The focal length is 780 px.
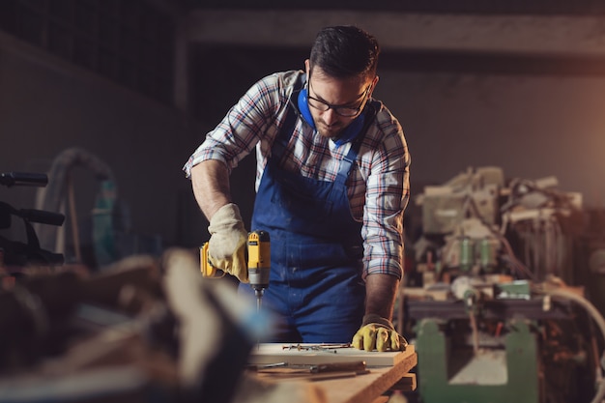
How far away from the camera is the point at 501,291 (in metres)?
4.79

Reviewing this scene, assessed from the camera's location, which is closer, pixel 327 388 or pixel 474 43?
pixel 327 388

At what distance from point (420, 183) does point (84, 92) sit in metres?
5.51

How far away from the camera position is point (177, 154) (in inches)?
368

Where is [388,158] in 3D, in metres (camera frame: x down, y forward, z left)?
(-0.14, 2.59, -0.28)

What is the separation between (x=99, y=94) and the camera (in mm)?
7492

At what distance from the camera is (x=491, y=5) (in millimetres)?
9508

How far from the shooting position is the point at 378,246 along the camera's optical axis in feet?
8.24

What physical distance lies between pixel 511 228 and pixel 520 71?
557 centimetres

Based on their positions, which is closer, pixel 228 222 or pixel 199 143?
pixel 228 222

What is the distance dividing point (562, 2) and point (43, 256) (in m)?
8.87

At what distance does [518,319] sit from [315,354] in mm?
2994

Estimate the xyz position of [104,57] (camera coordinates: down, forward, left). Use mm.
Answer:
(-1440, 7816, 1976)

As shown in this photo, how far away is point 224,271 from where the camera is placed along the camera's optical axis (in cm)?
226

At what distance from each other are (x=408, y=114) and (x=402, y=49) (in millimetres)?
1852

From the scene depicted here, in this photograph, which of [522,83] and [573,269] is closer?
[573,269]

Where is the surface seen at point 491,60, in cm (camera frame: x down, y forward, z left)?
(-194, 1077, -260)

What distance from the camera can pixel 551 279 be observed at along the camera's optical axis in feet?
18.6

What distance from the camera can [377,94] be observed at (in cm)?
1173

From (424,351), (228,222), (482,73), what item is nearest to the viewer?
(228,222)

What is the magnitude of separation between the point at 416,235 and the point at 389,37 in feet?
11.0

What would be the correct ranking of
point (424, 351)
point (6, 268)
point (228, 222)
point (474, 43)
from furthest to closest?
point (474, 43) → point (424, 351) → point (228, 222) → point (6, 268)

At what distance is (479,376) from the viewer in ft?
14.8
